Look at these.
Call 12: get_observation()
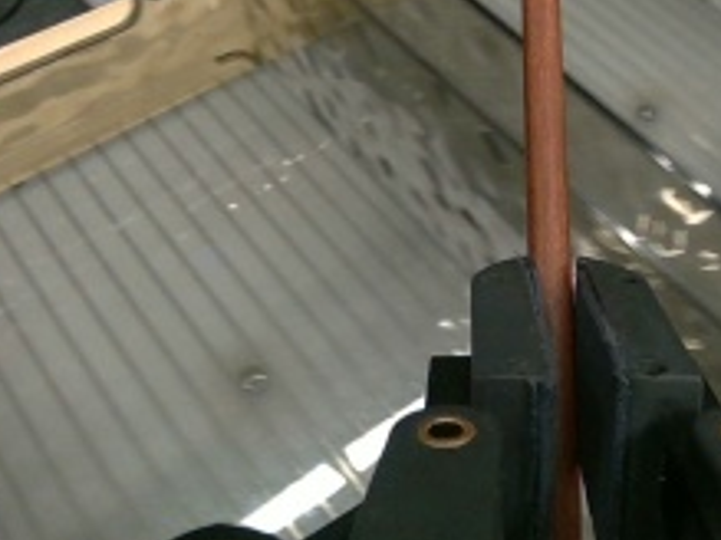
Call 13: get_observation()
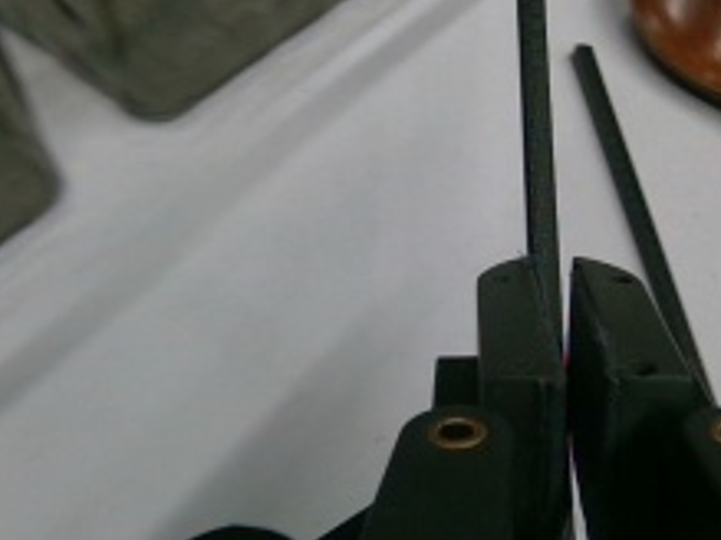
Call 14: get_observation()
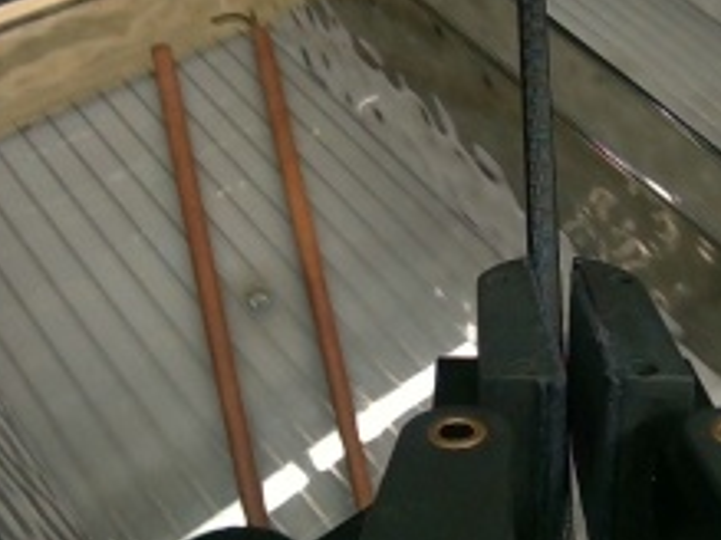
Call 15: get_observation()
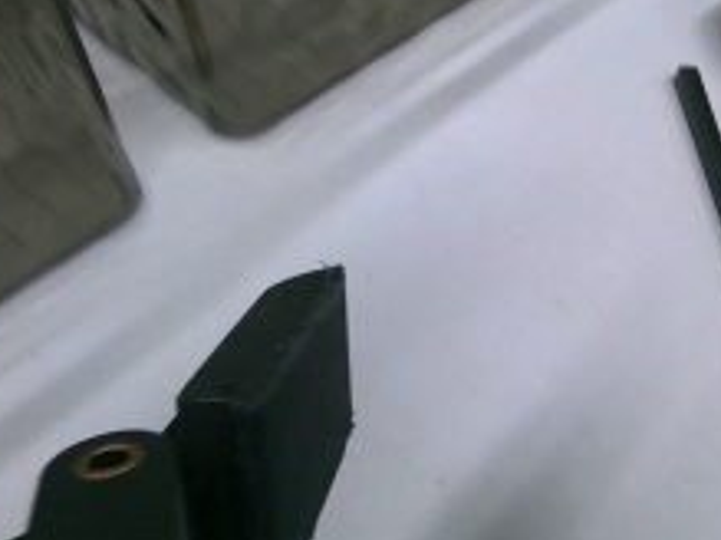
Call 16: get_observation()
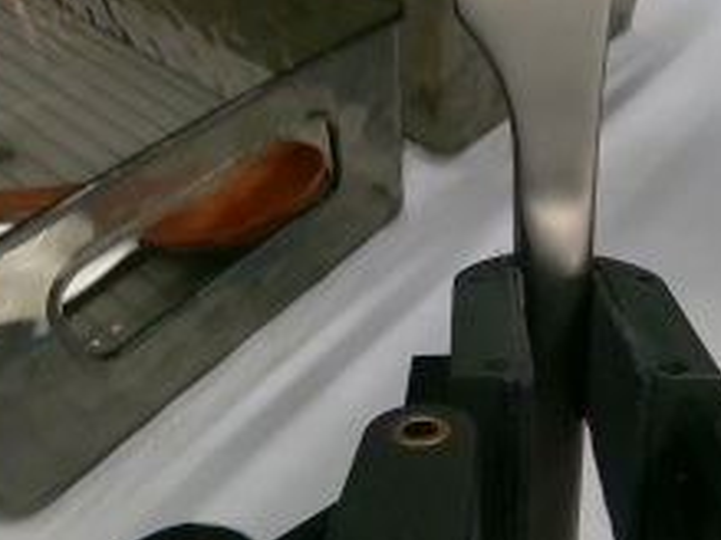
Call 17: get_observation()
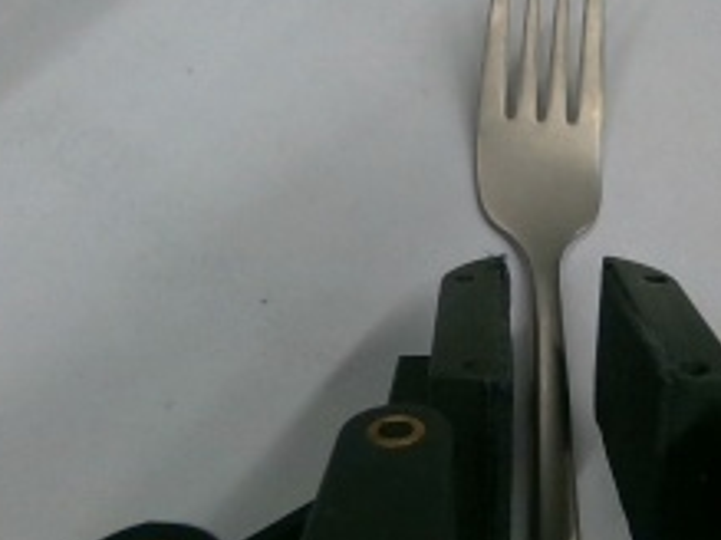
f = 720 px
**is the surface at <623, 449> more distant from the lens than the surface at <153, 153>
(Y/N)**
N

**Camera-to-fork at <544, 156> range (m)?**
0.131m

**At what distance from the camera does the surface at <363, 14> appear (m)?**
0.149m

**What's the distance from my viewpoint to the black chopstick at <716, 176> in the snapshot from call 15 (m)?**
0.182m

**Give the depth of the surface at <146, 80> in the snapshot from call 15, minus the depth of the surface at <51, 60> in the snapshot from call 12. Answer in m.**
-0.048m

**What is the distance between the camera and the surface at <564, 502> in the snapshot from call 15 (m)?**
0.139m

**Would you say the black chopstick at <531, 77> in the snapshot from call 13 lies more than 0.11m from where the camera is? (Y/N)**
Y

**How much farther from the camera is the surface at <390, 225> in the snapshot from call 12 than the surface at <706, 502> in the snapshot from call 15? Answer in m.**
0.111m

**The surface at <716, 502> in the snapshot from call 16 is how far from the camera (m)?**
0.066m

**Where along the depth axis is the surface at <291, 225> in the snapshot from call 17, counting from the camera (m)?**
0.130m

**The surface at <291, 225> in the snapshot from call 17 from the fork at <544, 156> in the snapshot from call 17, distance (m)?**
0.048m

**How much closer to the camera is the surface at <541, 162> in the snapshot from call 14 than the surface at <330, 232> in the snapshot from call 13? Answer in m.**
0.070m

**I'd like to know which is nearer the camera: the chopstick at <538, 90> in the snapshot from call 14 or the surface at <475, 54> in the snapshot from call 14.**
the chopstick at <538, 90> in the snapshot from call 14

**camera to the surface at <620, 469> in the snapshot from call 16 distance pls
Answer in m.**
0.077m

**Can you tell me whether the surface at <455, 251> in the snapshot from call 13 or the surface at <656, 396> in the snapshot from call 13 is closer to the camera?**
the surface at <656, 396> in the snapshot from call 13

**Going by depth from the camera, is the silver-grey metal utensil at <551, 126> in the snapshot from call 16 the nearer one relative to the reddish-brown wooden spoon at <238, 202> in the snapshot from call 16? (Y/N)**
Y

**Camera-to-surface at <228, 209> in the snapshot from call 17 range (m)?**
0.132m

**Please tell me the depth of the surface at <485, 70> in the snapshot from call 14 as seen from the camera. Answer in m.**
0.202m

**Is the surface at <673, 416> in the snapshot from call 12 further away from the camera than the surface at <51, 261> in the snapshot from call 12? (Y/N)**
N

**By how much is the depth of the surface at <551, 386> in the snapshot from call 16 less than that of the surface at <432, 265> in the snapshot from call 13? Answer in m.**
0.088m

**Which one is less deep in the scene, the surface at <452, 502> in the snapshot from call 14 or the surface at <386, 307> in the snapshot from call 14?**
the surface at <452, 502> in the snapshot from call 14

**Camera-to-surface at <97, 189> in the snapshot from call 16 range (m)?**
0.156m

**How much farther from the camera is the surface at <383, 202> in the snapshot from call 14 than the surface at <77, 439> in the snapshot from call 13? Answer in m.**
0.101m

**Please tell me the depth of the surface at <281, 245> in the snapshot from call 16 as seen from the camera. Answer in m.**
0.210m

